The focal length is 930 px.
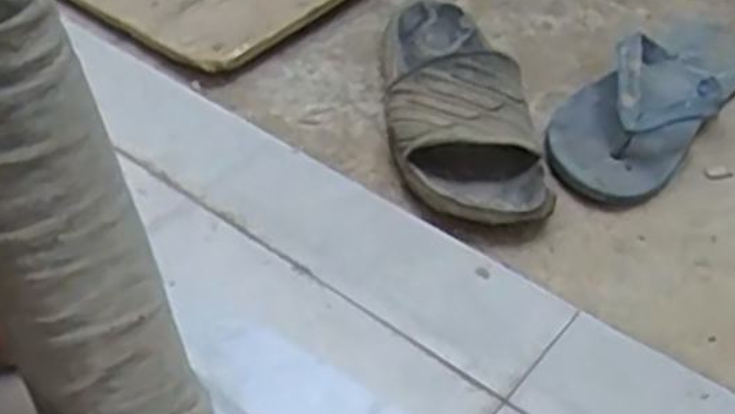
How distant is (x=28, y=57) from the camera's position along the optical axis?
36.9cm

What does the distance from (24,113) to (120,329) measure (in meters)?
0.096

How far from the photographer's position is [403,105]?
69.8 centimetres

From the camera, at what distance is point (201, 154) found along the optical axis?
25.71 inches

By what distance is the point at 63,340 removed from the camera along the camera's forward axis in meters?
0.392

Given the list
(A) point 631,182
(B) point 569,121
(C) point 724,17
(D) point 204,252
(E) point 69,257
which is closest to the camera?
(E) point 69,257

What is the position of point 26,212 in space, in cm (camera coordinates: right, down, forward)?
(-13.6, 0.2, 38.0)

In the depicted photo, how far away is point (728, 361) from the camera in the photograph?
587 millimetres

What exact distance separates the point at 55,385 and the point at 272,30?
461mm

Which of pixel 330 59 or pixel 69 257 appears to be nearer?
pixel 69 257

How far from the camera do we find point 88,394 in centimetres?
39.6

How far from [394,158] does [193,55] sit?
0.681ft

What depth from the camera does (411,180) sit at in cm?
67.4

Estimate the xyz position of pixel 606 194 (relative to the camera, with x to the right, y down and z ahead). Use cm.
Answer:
(17.9, -0.9, 68.7)

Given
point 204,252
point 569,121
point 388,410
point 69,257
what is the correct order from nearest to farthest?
point 69,257, point 388,410, point 204,252, point 569,121

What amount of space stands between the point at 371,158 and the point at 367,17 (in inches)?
8.28

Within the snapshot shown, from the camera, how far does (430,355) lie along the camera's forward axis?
21.14 inches

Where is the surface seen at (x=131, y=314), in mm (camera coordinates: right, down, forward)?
(-100, 46, 400)

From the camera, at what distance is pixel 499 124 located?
0.672m

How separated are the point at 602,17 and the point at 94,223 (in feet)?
2.011

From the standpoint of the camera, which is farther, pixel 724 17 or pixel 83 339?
pixel 724 17

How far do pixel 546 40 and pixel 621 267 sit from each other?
28.3 cm

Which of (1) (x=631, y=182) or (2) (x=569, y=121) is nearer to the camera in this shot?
(1) (x=631, y=182)
